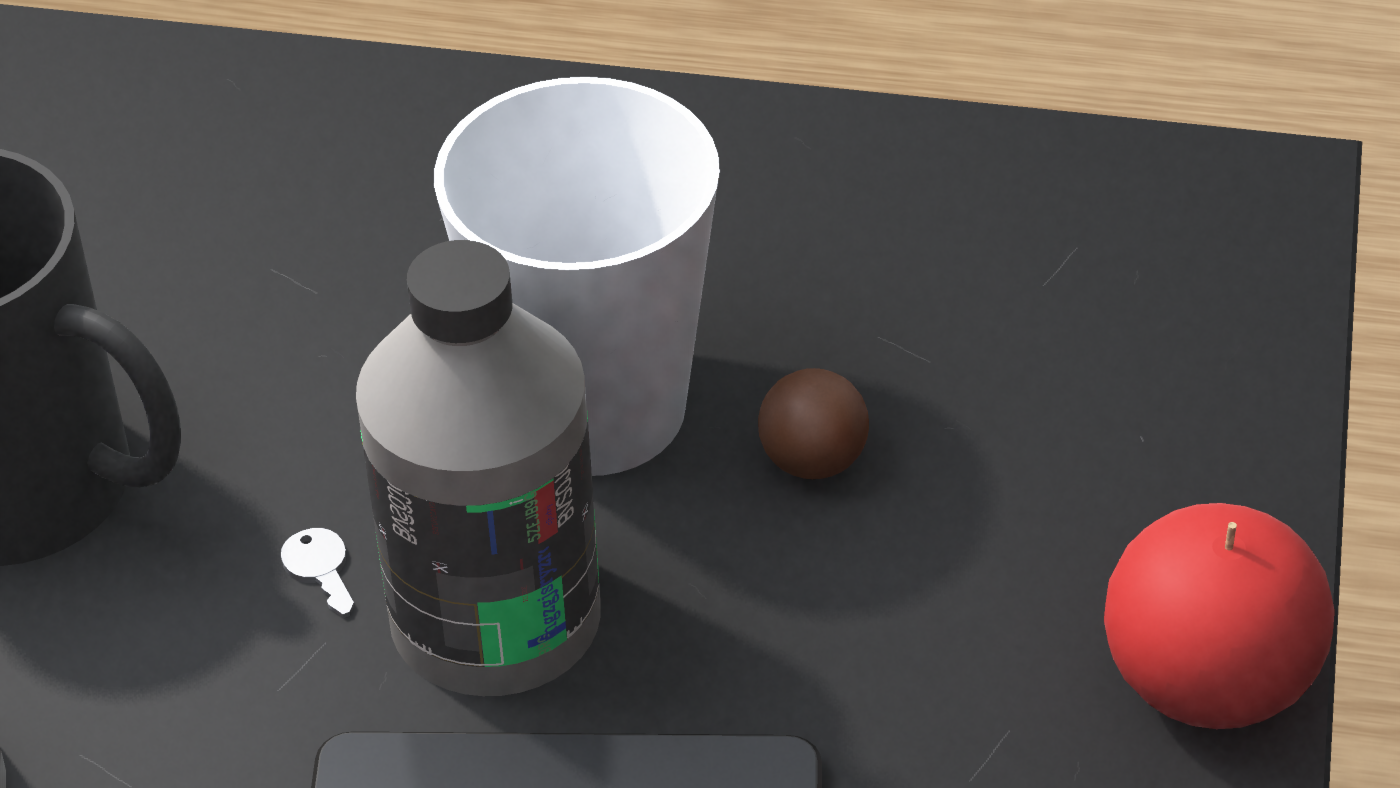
From the viewpoint of this photo, the ball at pixel [813, 423] is 1.029 m away.
Measured point to point, the cup at pixel [592, 205] and the ball at pixel [813, 423] are 0.110 m apart.
Seen from the camera, the key at pixel [319, 565] lies at a depth of 1.030 m.
The photo places pixel [1342, 709] at a depth of 1.754 m.
The photo places the cup at pixel [592, 205] at a depth of 1.061 m.
As the crow flies, the mug at pixel [63, 379] to pixel [441, 187] is 0.136 m.
The mug at pixel [63, 379] lies at roughly 0.997 m from the camera.
